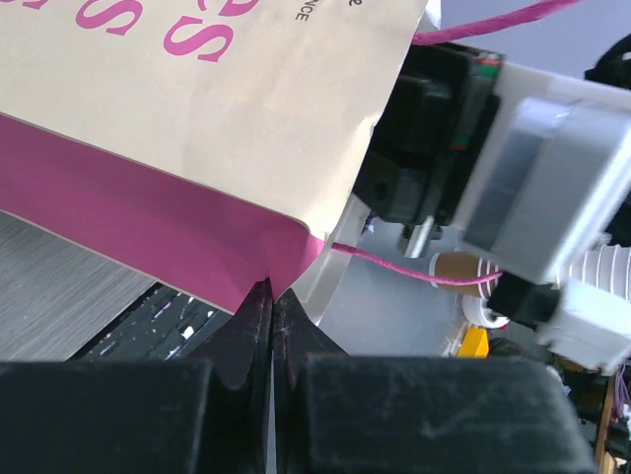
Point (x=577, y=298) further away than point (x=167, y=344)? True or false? false
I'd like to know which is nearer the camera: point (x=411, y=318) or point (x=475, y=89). point (x=475, y=89)
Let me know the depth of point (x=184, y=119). 4.5 inches
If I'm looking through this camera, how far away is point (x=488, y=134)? 6.0 inches
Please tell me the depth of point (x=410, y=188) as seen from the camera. 6.2 inches
